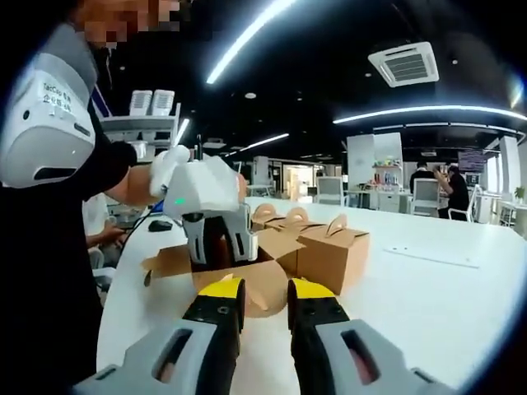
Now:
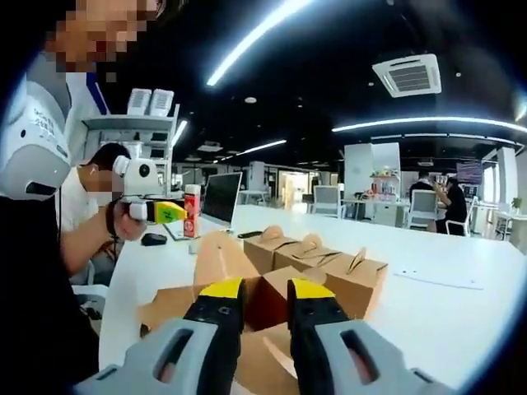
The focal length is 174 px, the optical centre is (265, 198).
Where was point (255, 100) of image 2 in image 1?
[255, 96]
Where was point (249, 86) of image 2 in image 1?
[248, 82]
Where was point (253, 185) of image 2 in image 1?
[257, 180]
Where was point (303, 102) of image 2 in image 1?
[302, 95]
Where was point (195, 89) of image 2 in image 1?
[195, 87]
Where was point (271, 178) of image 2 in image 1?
[275, 173]
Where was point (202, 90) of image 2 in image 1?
[202, 88]
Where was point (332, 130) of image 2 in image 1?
[333, 122]
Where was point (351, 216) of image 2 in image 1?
[355, 206]
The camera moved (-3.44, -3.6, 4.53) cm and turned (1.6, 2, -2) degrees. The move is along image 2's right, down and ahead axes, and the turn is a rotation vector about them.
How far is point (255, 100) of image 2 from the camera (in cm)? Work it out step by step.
Same point in image 1: (255, 96)
Lens distortion: too large to triangulate
Depth: about 300.0 cm
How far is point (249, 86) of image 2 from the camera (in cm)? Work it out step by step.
Same point in image 1: (248, 82)
Lens distortion: too large to triangulate
Depth: about 251.6 cm
